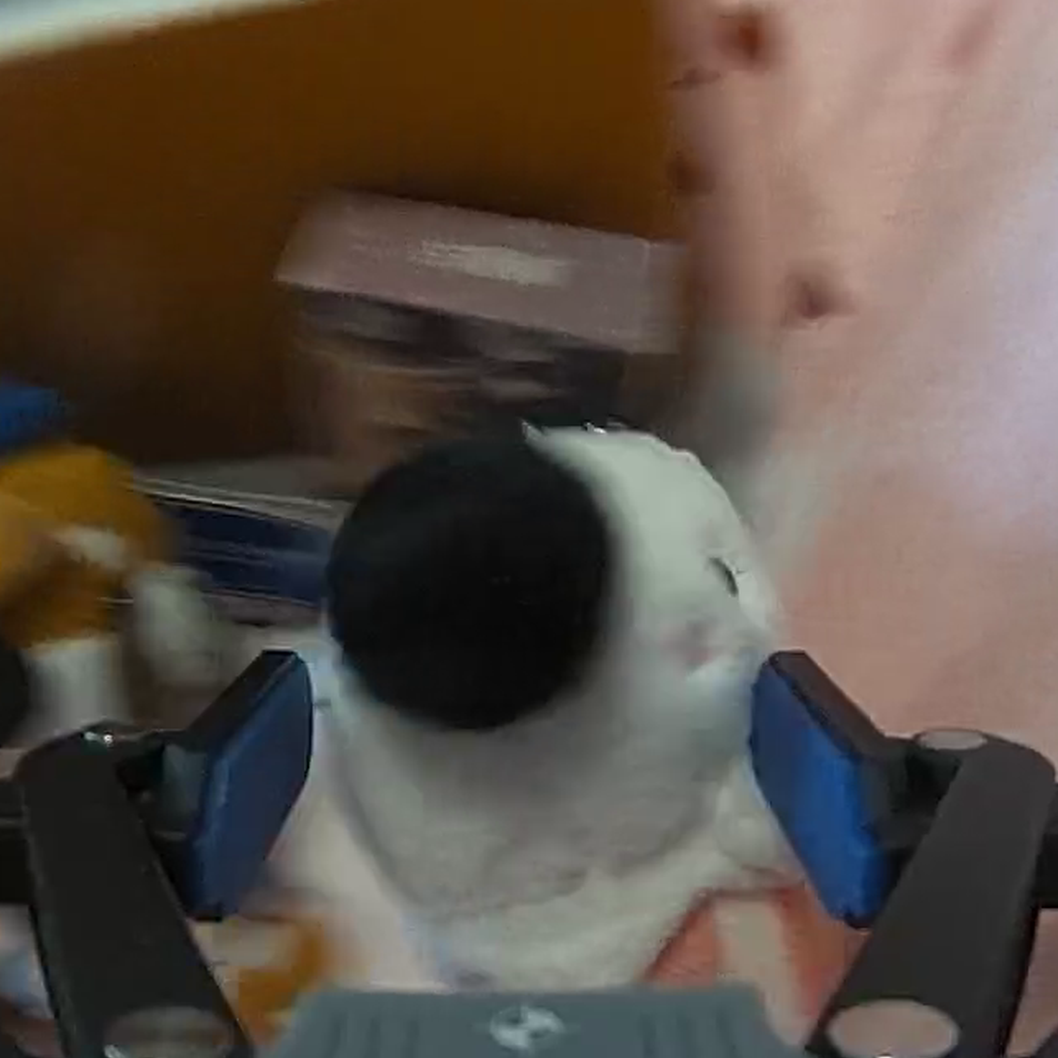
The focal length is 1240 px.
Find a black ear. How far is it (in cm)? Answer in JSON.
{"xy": [540, 649], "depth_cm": 13.0}
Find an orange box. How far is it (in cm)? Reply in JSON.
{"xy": [30, 171], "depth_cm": 19.5}
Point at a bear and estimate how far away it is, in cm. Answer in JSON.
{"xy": [13, 533], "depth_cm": 20.0}
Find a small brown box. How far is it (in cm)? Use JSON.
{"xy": [491, 320], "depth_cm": 18.5}
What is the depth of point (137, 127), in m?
0.19
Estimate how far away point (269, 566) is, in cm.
24.3
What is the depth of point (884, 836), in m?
0.09
